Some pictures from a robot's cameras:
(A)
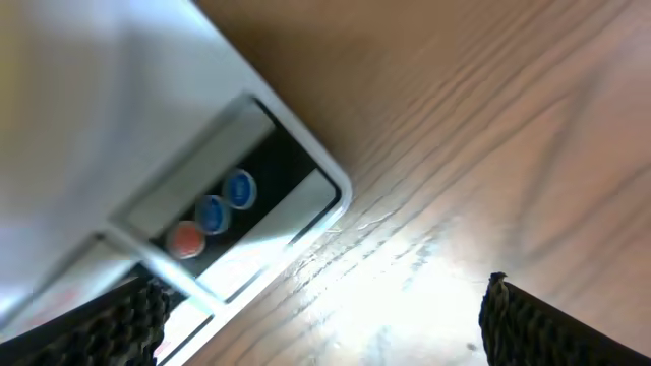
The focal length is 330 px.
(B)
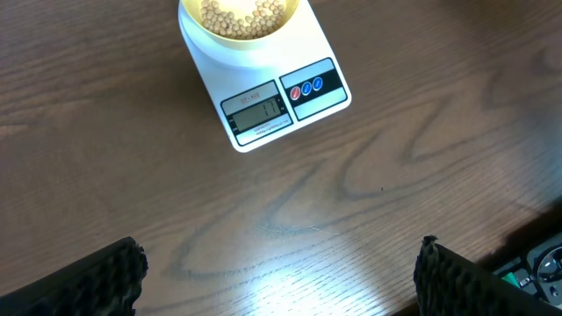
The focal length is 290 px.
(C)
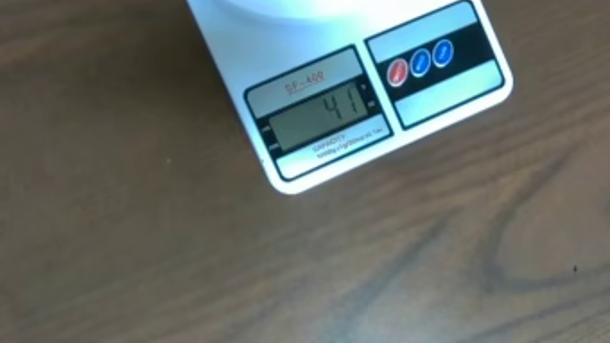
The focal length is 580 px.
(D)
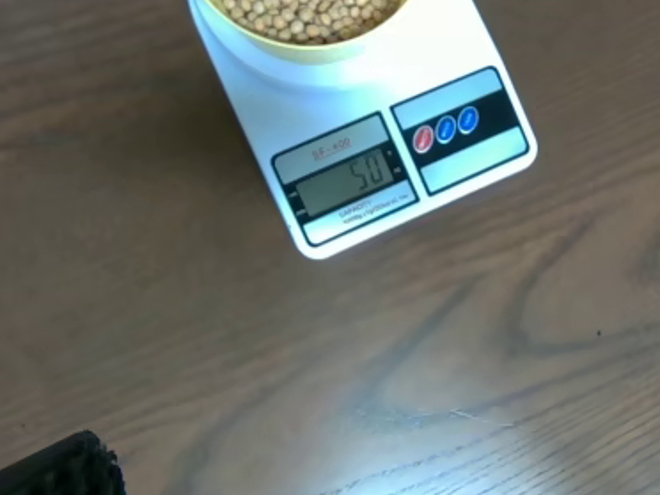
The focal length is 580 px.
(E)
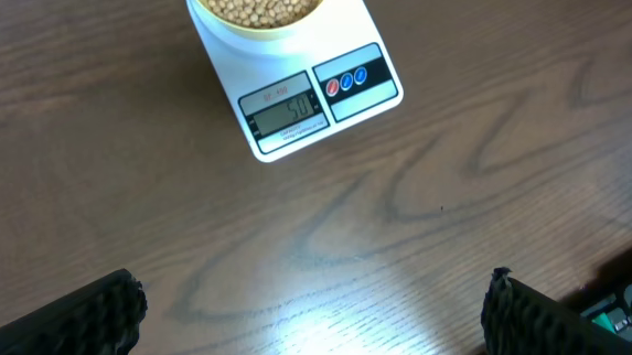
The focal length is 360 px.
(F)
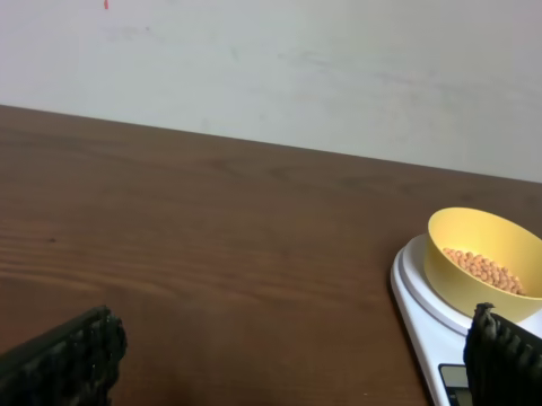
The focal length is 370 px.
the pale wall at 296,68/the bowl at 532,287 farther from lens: pale wall
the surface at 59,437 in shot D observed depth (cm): 32.5
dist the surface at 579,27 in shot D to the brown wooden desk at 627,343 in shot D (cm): 20.1
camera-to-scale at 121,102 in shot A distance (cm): 11.1
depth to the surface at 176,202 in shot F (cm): 42.9
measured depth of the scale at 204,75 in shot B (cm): 31.5
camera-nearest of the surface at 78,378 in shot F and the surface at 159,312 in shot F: surface at 78,378 in shot F
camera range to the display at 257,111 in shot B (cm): 32.2
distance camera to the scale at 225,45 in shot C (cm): 32.6
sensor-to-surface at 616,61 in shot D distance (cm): 35.2
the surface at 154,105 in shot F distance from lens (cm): 58.0
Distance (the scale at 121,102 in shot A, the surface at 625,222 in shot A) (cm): 25.3
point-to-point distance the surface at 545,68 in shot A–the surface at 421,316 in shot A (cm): 14.0
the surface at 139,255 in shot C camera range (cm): 33.2
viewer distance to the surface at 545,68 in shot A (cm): 16.3
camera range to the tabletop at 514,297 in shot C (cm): 32.4
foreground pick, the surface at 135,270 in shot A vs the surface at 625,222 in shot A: surface at 135,270 in shot A
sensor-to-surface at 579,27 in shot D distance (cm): 35.5
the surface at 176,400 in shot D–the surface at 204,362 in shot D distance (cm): 2.5
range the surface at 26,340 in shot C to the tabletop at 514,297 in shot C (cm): 27.1
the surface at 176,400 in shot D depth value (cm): 32.6
